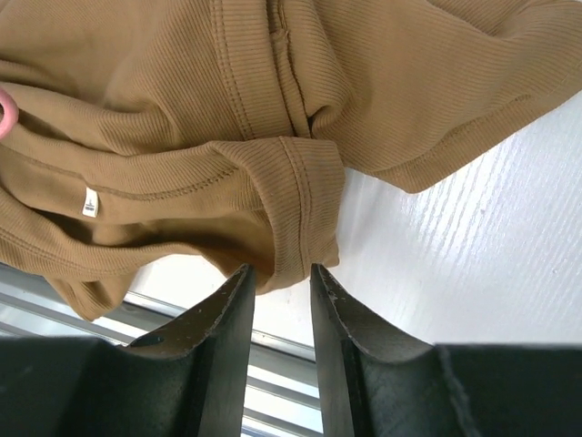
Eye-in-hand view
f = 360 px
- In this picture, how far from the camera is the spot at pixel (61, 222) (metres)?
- 0.216 m
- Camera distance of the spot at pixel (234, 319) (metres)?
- 0.089 m
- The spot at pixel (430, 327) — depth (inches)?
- 8.3 in
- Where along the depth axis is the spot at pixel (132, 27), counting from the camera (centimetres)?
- 16.9 cm
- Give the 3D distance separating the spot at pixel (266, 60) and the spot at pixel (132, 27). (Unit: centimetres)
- 7.8 cm
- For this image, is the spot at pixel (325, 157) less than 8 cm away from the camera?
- no
